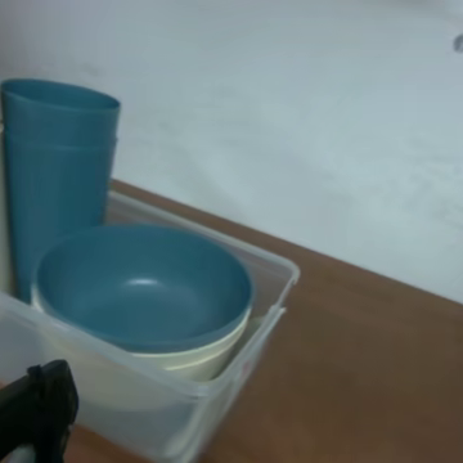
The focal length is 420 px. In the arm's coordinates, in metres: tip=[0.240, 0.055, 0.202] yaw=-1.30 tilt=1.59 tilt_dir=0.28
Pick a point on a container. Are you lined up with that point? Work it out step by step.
Container: at (165, 431)
Going straight down, the gripper lands: below the picture
Error right in the picture ≈ -0.034 m
Error up in the picture ≈ 0.123 m
Picture right, in the arm's axes = (cos(yaw), sin(yaw)) = (cos(-1.30), sin(-1.30)) = (0.267, -0.964)
Picture up, in the arm's axes = (-sin(yaw), cos(yaw)) = (0.964, 0.267)
Move = error right * picture right + error up * picture up = -0.034 * (0.267, -0.964) + 0.123 * (0.964, 0.267) = (0.109, 0.066) m
New position = tip + move = (0.240, 0.055) + (0.109, 0.066) = (0.349, 0.121) m
Distance to move = sqrt(0.109^2 + 0.066^2) = 0.127 m
Lined up (within 0.02 m)? 0.127 >= 0.02, so no
